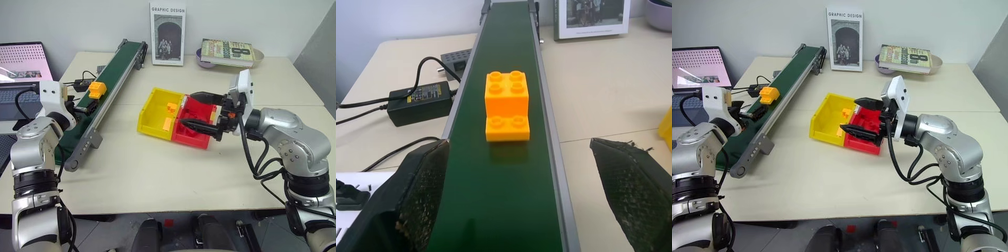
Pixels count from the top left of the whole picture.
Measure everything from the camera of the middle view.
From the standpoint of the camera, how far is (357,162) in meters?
0.261

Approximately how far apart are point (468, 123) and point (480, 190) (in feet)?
0.221

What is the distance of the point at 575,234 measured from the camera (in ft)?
0.374

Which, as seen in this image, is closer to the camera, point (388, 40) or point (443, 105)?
point (443, 105)

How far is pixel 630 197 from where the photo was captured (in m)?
0.070

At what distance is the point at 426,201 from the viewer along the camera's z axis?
6.9 centimetres

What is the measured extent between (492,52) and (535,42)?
0.221ft

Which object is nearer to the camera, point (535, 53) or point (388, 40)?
point (535, 53)

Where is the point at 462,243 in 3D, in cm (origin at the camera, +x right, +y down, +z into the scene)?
(-2.3, 6.3, 11.2)

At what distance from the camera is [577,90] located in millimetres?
334

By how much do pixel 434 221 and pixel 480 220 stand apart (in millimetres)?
52

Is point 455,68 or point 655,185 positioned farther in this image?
point 455,68

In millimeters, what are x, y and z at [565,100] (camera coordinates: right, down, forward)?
(93, -40, 314)

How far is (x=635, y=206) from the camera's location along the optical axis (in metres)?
0.068

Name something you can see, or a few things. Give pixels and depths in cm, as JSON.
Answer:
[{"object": "black power adapter", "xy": [420, 102], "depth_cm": 29.4}, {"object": "block", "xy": [507, 105], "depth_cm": 15.2}]

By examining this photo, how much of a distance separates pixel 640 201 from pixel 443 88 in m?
0.297

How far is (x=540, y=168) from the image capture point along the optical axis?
14.7 cm

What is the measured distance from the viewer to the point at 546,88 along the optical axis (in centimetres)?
21.8
